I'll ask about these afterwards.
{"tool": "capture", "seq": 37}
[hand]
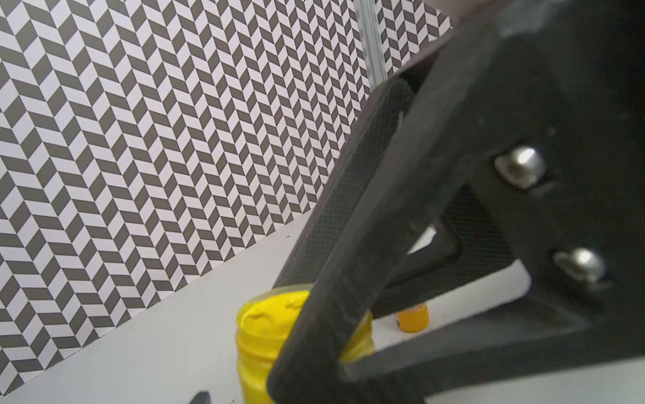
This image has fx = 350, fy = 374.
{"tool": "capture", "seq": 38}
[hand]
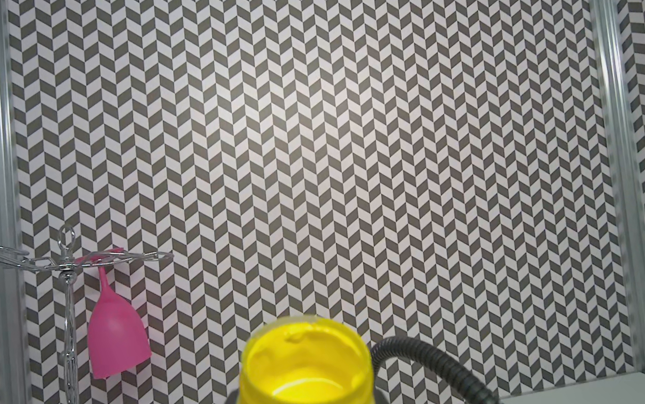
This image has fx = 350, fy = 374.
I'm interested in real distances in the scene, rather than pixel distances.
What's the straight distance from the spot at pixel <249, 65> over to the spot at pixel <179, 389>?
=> Just about 544 millimetres.
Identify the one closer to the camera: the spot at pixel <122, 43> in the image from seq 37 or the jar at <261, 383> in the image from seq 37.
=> The jar at <261, 383> in the image from seq 37 is closer.
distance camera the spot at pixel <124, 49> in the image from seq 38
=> The spot at pixel <124, 49> in the image from seq 38 sits about 557 millimetres away.
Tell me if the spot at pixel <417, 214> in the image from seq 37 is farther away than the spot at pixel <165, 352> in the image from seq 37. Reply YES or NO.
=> NO
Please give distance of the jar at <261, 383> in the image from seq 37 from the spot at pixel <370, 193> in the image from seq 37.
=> My estimate is 51 millimetres.
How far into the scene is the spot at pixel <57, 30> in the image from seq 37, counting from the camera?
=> Around 423 millimetres.
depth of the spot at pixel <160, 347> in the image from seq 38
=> Maybe 568 millimetres.
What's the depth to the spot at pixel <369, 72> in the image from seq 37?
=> The depth is 843 millimetres.
